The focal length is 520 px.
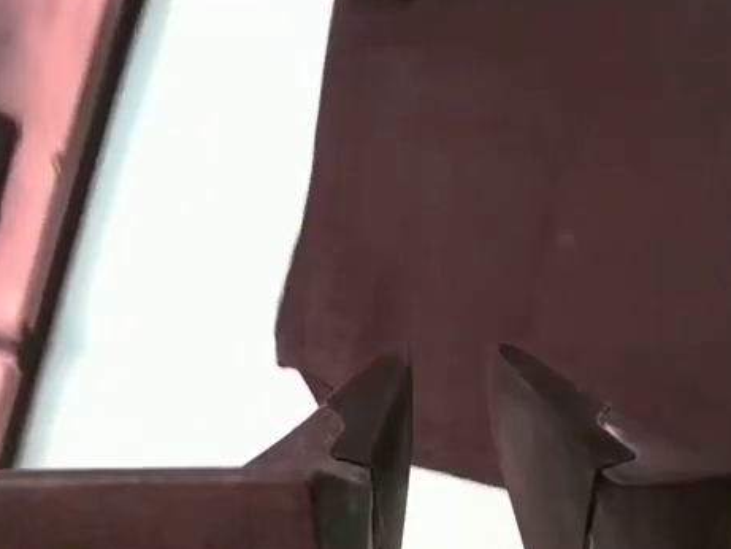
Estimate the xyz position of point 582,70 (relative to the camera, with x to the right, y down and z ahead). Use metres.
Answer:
(0.088, -0.083, 0.202)

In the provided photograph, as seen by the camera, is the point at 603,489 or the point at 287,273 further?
the point at 287,273

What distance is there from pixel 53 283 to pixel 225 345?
0.536ft

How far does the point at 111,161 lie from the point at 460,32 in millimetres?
254

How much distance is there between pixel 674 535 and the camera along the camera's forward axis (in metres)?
0.042

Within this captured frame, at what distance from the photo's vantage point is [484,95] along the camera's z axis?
22.3 cm

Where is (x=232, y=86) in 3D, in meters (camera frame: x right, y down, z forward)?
(-0.079, -0.112, 0.311)

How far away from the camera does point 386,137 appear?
24.7cm

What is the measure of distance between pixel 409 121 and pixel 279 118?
8.4 cm

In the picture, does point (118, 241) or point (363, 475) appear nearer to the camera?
point (363, 475)

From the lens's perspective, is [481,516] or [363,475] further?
[481,516]

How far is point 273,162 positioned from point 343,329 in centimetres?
10.5

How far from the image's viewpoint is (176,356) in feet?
1.001

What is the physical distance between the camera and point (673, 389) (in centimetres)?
17.1

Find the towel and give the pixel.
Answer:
(601, 208)

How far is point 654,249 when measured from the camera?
0.591 feet

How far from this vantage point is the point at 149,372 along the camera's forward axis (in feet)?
1.032

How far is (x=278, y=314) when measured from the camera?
266mm
